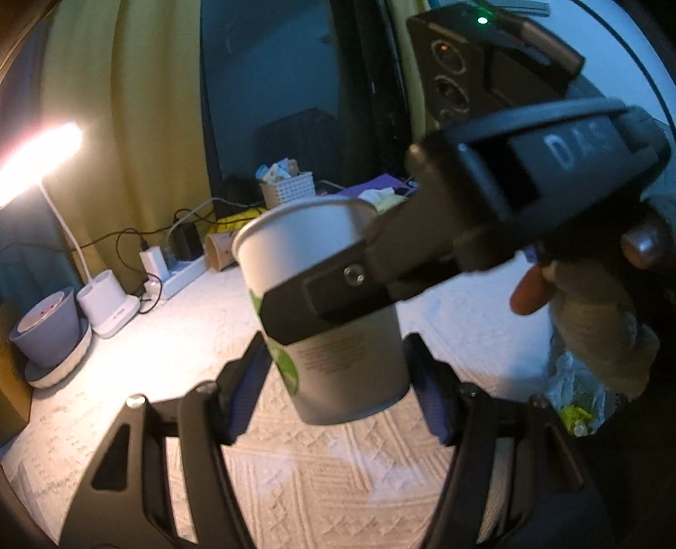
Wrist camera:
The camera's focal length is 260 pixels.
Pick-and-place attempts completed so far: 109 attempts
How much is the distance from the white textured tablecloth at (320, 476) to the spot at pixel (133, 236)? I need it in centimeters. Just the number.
46.6
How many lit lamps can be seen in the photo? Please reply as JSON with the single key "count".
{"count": 1}
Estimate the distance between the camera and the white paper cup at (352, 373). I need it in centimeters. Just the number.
8.2
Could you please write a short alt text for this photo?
Black grippers hold a white and green cup above a table with a pale textured cloth, beside a glowing lamp.
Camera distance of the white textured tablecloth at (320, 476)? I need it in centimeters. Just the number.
12.7
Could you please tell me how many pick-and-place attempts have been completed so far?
So far, 109 attempts have been completed.
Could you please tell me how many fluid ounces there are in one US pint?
16 US fluid ounces
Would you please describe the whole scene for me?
A white cup with green markings is held between dark gripper jaws over a table covered in a pale, textured cloth. On the left, a bright lamp stands near a flowerpot-like container and a power strip with cables. Yellowish curtains and a dark window are in the background.
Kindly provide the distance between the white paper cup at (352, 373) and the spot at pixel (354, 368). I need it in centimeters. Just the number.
0.2
